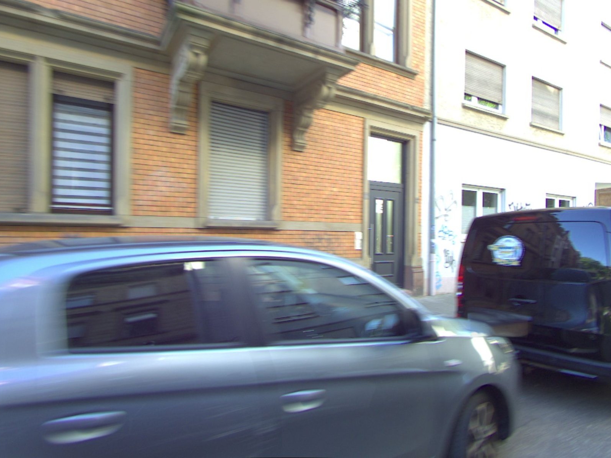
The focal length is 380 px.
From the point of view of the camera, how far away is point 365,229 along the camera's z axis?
786cm

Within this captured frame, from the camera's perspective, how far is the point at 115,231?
5217 mm

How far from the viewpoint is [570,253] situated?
3.38 m

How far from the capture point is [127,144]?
5.29 meters

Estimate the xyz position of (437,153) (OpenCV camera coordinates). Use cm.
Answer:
(305, -169, 889)

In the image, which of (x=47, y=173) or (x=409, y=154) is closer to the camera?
(x=47, y=173)

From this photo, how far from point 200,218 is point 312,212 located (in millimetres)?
2106

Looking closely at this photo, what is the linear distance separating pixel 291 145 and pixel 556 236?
14.3ft

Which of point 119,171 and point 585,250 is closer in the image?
point 585,250

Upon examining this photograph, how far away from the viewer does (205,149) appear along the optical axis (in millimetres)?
6047

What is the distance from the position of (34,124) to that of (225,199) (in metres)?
2.75

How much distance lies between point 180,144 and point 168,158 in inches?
10.8

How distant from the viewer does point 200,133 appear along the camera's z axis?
5.86 meters

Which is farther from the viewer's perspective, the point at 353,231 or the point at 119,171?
the point at 353,231

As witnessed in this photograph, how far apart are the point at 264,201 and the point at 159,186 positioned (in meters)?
1.82

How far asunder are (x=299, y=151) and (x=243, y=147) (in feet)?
3.38

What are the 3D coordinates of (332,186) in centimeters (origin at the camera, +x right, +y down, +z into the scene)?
(50, -78, 725)

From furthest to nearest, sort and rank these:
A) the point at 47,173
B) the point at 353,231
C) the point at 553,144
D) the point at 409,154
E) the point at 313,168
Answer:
the point at 553,144 > the point at 409,154 > the point at 353,231 > the point at 313,168 > the point at 47,173

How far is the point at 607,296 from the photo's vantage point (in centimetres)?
328

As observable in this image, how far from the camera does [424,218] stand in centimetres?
868

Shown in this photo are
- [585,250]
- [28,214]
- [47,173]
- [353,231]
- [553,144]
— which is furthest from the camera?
[553,144]

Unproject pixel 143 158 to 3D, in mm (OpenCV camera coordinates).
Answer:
(-2357, -978, 5381)

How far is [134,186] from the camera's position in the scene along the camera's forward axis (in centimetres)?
532
